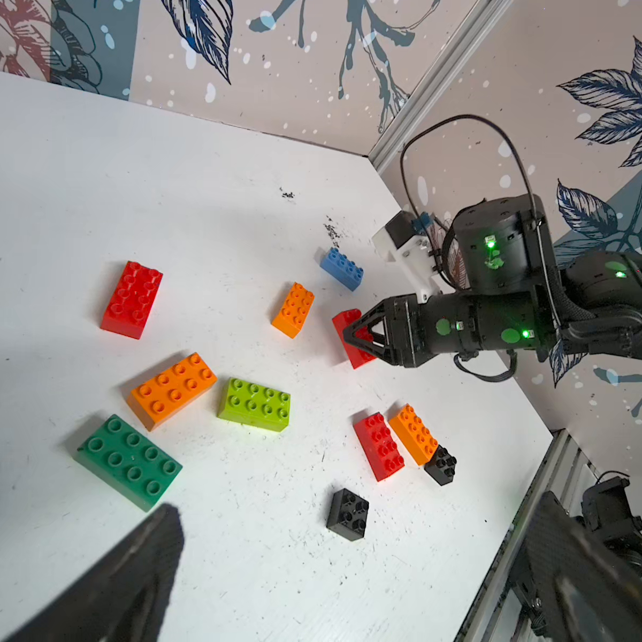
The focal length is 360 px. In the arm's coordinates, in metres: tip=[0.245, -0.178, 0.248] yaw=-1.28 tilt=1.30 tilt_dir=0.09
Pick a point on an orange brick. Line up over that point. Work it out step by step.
Orange brick: pixel (187, 380)
Going straight down, the gripper lands at: (145, 616)
Gap right in the picture ≈ -0.027 m (measured parallel to the ground, though from here the point appears right of the landing spot)
Gap up in the picture ≈ 0.148 m
Picture right, in the arm's axes = (cos(yaw), sin(yaw)) = (cos(-1.28), sin(-1.28)) = (0.287, -0.958)
Picture up, in the arm's axes = (-sin(yaw), cos(yaw)) = (0.958, 0.287)
Move = gap right × picture right + gap up × picture up = -0.027 × (0.287, -0.958) + 0.148 × (0.958, 0.287) = (0.134, 0.068) m
Target = tip + move = (0.245, -0.178) + (0.134, 0.068) = (0.379, -0.110) m
Distance to move = √(0.134² + 0.068²) = 0.150 m
Lined up before the move (within 0.02 m)? 0.150 ≥ 0.02, so no
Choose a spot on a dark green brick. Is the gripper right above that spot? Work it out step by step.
Dark green brick: pixel (123, 458)
Going straight down, the gripper lands at: (145, 616)
Gap right in the picture ≈ -0.049 m
Gap up in the picture ≈ 0.078 m
Picture right, in the arm's axes = (cos(yaw), sin(yaw)) = (cos(-1.28), sin(-1.28)) = (0.287, -0.958)
Picture up, in the arm's axes = (-sin(yaw), cos(yaw)) = (0.958, 0.287)
Move = gap right × picture right + gap up × picture up = -0.049 × (0.287, -0.958) + 0.078 × (0.958, 0.287) = (0.061, 0.069) m
Target = tip + move = (0.245, -0.178) + (0.061, 0.069) = (0.306, -0.109) m
Distance to move = √(0.061² + 0.069²) = 0.092 m
Lined up (within 0.02 m)? 0.092 ≥ 0.02, so no
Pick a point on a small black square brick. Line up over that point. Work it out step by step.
Small black square brick: pixel (348, 516)
Going straight down, the gripper lands at: (145, 616)
Gap right in the picture ≈ 0.146 m
Gap up in the picture ≈ 0.075 m
Picture right, in the arm's axes = (cos(yaw), sin(yaw)) = (cos(-1.28), sin(-1.28)) = (0.287, -0.958)
Picture up, in the arm's axes = (-sin(yaw), cos(yaw)) = (0.958, 0.287)
Move = gap right × picture right + gap up × picture up = 0.146 × (0.287, -0.958) + 0.075 × (0.958, 0.287) = (0.114, -0.118) m
Target = tip + move = (0.245, -0.178) + (0.114, -0.118) = (0.359, -0.296) m
Distance to move = √(0.114² + (-0.118)²) = 0.164 m
Lined up before the move (within 0.02 m)? 0.164 ≥ 0.02, so no
